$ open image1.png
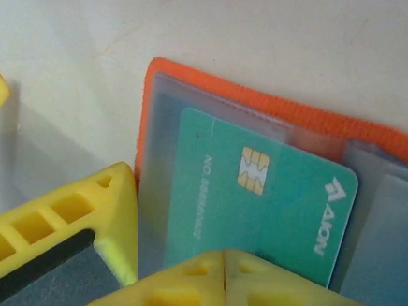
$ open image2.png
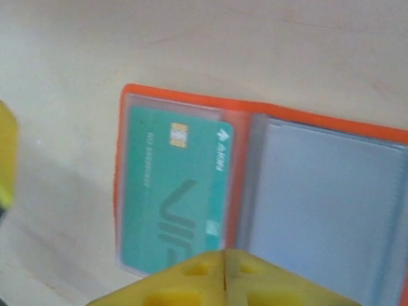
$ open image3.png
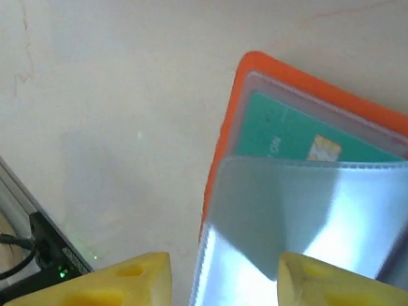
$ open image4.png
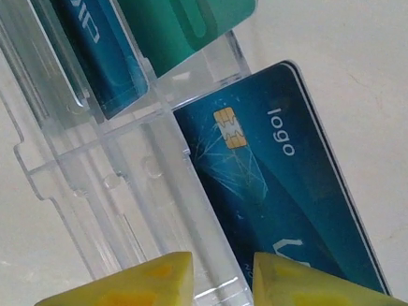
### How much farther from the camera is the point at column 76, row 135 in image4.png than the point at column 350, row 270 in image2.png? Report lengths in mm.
47 mm.

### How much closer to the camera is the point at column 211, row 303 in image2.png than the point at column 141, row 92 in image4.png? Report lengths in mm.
34 mm.

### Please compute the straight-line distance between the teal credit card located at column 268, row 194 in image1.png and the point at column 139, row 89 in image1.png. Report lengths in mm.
Approx. 61 mm.

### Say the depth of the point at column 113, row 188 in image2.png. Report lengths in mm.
Approx. 228 mm.

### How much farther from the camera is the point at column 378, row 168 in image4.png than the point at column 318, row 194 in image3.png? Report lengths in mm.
87 mm.

